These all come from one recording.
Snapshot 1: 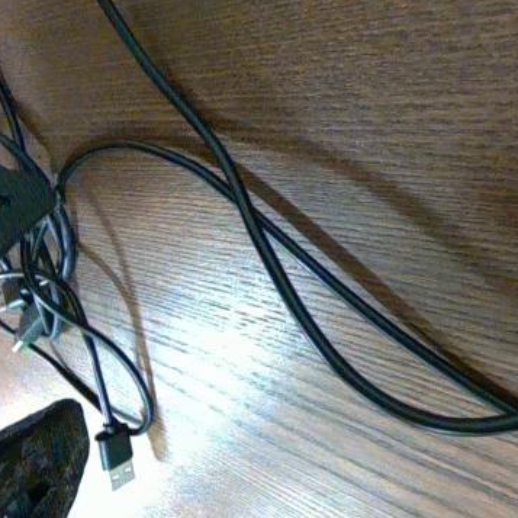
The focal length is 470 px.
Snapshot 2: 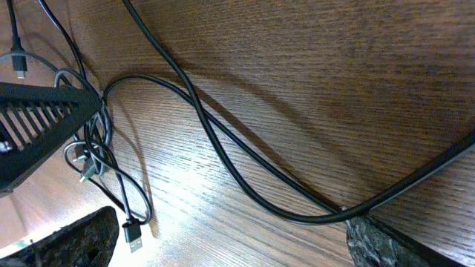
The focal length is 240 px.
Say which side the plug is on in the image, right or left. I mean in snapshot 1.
Left
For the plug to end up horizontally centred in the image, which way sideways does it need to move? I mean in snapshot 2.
Right
